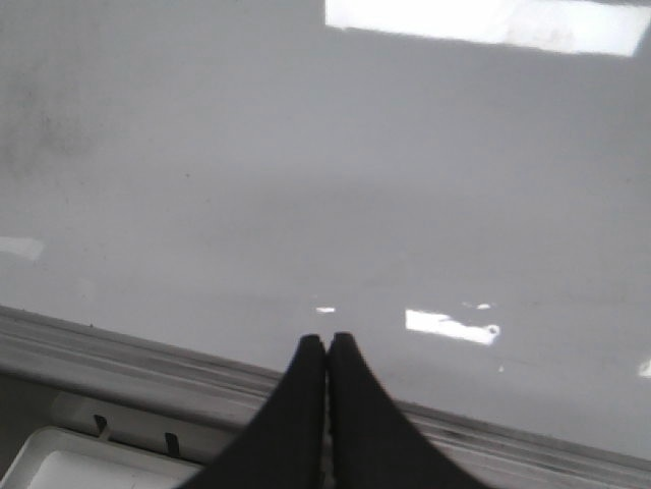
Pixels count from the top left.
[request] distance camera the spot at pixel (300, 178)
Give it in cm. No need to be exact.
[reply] 17cm
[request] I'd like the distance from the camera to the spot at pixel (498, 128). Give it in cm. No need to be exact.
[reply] 16cm
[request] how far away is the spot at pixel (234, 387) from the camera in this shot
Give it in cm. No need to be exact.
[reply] 17cm
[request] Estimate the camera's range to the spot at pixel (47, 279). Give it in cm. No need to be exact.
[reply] 17cm
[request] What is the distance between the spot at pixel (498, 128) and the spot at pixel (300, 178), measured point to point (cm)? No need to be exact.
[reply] 7cm
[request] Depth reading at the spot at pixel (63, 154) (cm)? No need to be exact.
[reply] 17cm
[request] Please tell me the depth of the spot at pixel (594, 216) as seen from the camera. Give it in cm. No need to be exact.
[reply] 16cm
